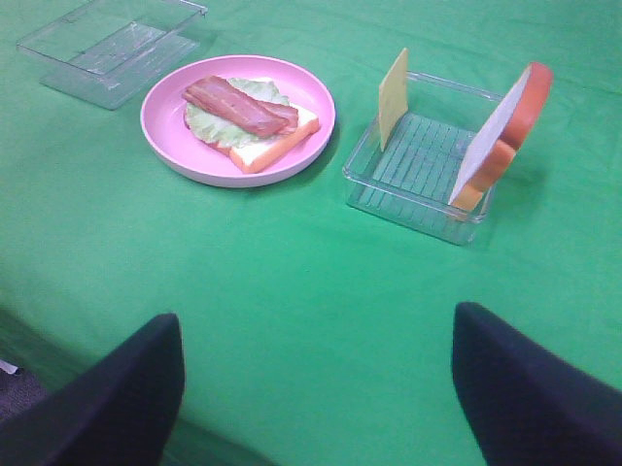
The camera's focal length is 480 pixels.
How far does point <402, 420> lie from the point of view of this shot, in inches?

Approximately 13.6 inches.

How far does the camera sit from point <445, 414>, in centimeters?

Estimated at 35.0 centimeters.

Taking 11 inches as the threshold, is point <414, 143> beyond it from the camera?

Yes

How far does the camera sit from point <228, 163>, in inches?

I'd say 19.7 inches.

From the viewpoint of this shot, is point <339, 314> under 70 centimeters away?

Yes

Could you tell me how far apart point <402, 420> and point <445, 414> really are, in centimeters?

~3.2 centimeters

